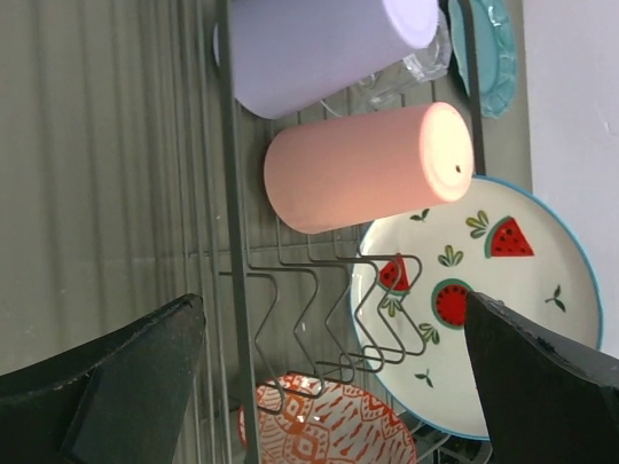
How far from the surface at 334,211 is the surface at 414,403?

Roughly 0.188 m.

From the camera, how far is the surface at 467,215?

Roughly 0.346 m.

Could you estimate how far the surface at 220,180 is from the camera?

Roughly 0.337 m.

